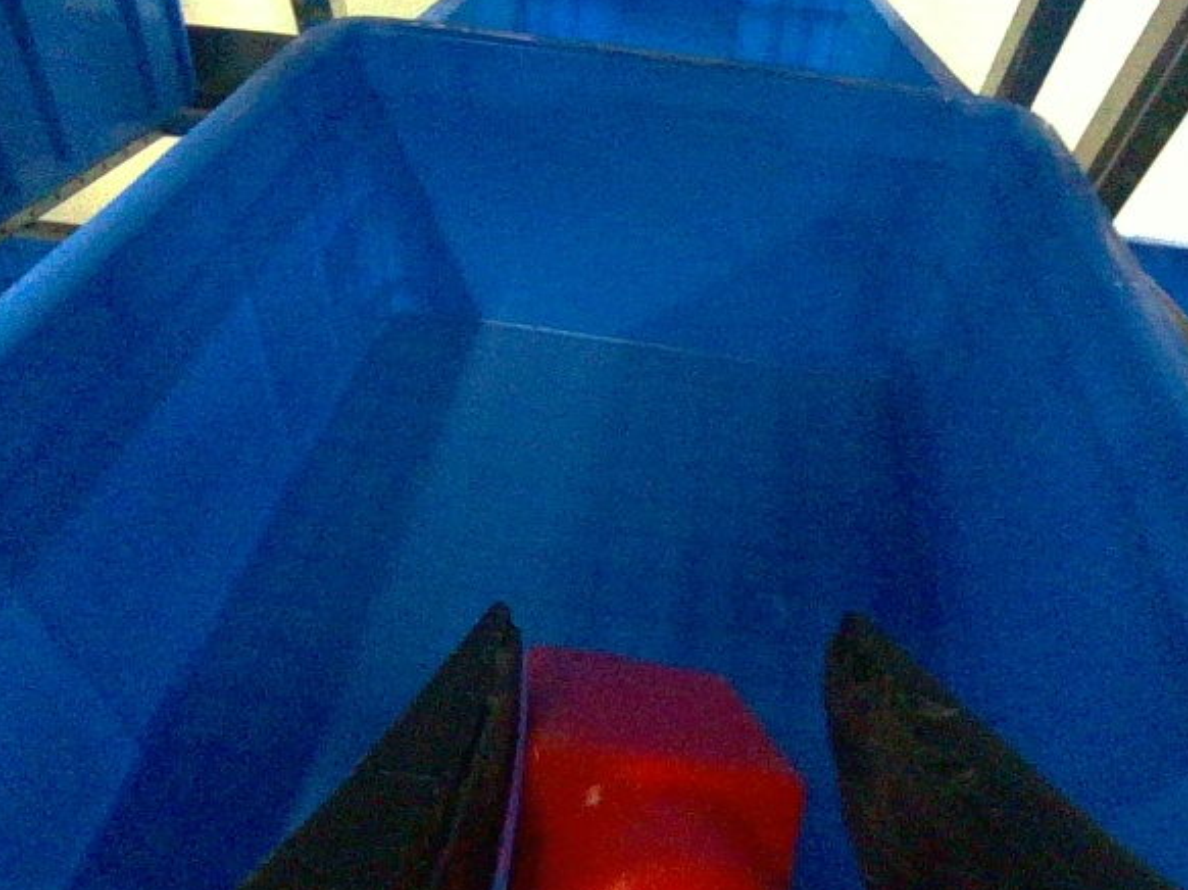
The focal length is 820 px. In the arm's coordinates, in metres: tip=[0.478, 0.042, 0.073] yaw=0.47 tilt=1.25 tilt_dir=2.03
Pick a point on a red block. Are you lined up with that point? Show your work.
Red block: pixel (654, 784)
Going straight down, the gripper lands at: (657, 654)
Error right in the image: about -0.002 m
Error up in the image: about -0.021 m
Image right, in the arm's axes = (cos(yaw), sin(yaw)) = (cos(0.47), sin(0.47)) = (0.892, 0.453)
Image up, in the arm's axes = (-sin(yaw), cos(yaw)) = (-0.453, 0.892)
Move = error right * image right + error up * image up = -0.002 * (0.892, 0.453) + (-0.021) * (-0.453, 0.892) = (0.008, -0.020) m
Target = tip + move = (0.478, 0.042) + (0.008, -0.020) = (0.486, 0.022) m
Distance to move = sqrt(0.008^2 + (-0.020)^2) = 0.022 m
Lined up (within 0.02 m)? 0.022 >= 0.02, so no
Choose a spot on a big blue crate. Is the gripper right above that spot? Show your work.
Big blue crate: pixel (235, 348)
Going straight down, the gripper lands at: (657, 654)
Error right in the image: about -0.136 m
Error up in the image: about 0.171 m
Image right, in the arm's axes = (cos(yaw), sin(yaw)) = (cos(0.47), sin(0.47)) = (0.892, 0.453)
Image up, in the arm's axes = (-sin(yaw), cos(yaw)) = (-0.453, 0.892)
Move = error right * image right + error up * image up = -0.136 * (0.892, 0.453) + 0.171 * (-0.453, 0.892) = (-0.199, 0.091) m
Target = tip + move = (0.478, 0.042) + (-0.199, 0.091) = (0.279, 0.133) m
Distance to move = sqrt((-0.199)^2 + 0.091^2) = 0.219 m
Lined up (within 0.02 m)? 0.219 >= 0.02, so no
